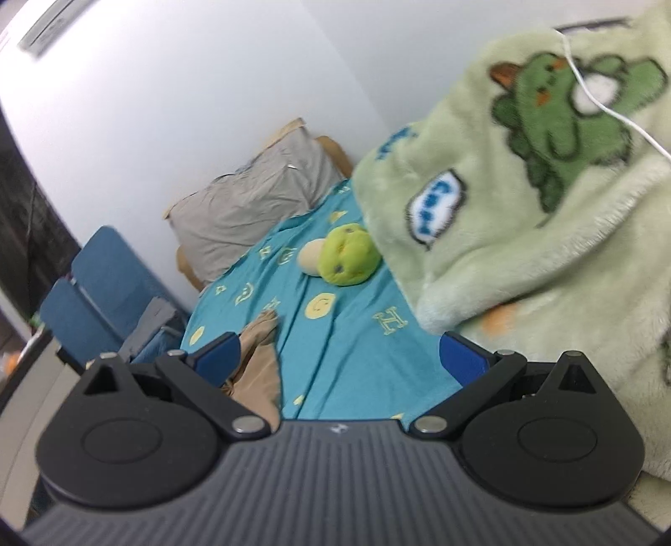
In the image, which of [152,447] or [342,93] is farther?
[342,93]

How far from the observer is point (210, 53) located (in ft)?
3.36

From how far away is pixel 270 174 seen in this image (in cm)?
110.7

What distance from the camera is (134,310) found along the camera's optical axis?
1.27 m

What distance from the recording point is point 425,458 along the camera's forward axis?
0.05 meters

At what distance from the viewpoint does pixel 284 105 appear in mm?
1184

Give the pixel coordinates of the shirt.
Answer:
(258, 365)

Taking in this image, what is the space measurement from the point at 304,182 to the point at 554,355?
3.444 feet

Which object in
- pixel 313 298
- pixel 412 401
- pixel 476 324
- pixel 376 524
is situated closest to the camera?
pixel 376 524

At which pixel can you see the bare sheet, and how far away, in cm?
[335,336], 49.2 cm

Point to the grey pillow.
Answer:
[247, 206]

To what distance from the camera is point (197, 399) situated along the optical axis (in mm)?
64

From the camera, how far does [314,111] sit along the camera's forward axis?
1.22 metres

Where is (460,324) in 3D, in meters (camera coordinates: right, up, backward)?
(0.108, -0.056, -0.262)

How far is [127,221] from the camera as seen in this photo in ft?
3.90

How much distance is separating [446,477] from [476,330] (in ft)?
0.71

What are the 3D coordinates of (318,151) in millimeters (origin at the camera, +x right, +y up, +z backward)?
(-85, 415, -1131)

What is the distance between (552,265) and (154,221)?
1.45 meters

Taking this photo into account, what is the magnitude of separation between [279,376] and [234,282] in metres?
0.55

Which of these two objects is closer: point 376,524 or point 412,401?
point 376,524
